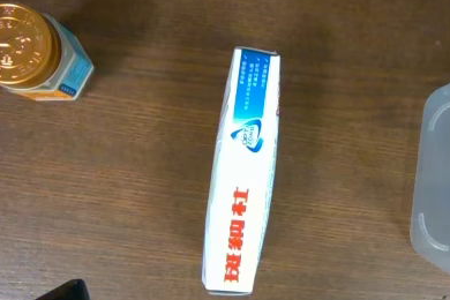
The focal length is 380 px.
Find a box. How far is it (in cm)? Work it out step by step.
Position in the image: (244, 169)
Opposite edges: (227, 295), (258, 50)
Size in pixels = sqrt((258 - 227)^2 + (295 - 50)^2) = 247 px
Physical size ≈ 12.3 cm
Distance = focal length * physical size / size in pixels = 380 * 12.3 / 247 = 18.9 cm
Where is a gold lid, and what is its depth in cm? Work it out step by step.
Position in the image: (13, 42)
Opposite edges: (13, 4), (13, 87)
Size in pixels = 87 - 4 = 83 px
Physical size ≈ 3.8 cm
Distance = focal length * physical size / size in pixels = 380 * 3.8 / 83 = 17.4 cm
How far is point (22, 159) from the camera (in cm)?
22.3
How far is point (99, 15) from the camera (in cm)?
22.8
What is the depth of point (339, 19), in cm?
24.3
